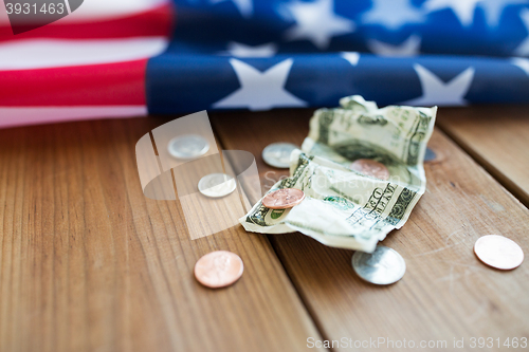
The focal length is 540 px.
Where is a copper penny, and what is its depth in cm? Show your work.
Location: (218, 269)
Endpoints: (195, 274), (242, 264)
Size in pixels = √((242 - 195)² + (274 - 264)²) = 48 px
Physical size ≈ 1.9 cm
Depth = focal length · physical size / size in pixels = 540 · 1.9 / 48 = 21.4 cm
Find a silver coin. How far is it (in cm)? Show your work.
Location: (379, 265)
Endpoints: (352, 263), (405, 267)
Size in pixels = √((405 - 352)² + (267 - 263)²) = 53 px
Physical size ≈ 2.1 cm
Depth = focal length · physical size / size in pixels = 540 · 2.1 / 53 = 21.4 cm
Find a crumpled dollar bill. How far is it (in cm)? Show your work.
Location: (347, 188)
Endpoints: (260, 233), (436, 108)
Size in pixels = √((436 - 260)² + (233 - 108)²) = 216 px
Physical size ≈ 9.8 cm
Depth = focal length · physical size / size in pixels = 540 · 9.8 / 216 = 24.5 cm
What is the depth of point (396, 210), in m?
0.235
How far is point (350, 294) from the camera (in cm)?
20.5
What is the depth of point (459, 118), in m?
0.313
